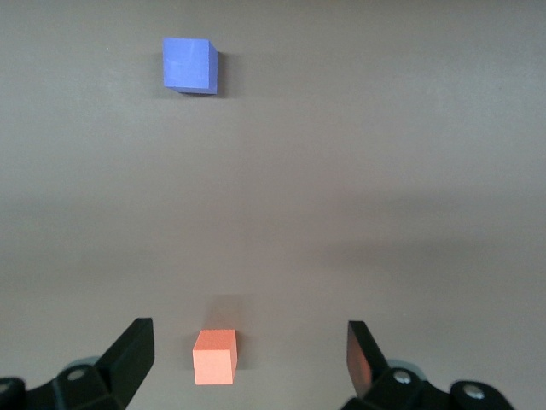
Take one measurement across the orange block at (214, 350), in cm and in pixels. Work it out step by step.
True span: about 8.3 cm
Endpoints: (214, 330), (214, 384)
Span in the image = 384 - 330 = 54 px
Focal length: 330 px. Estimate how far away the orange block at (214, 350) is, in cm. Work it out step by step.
Distance = focal length * true span / span in the image = 330 * 8.3 / 54 = 50.7 cm
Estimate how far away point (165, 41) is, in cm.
41.5
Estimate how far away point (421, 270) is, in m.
0.543
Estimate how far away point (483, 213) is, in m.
0.521
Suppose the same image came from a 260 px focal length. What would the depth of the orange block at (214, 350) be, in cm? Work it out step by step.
Distance = focal length * true span / span in the image = 260 * 8.3 / 54 = 40.0 cm
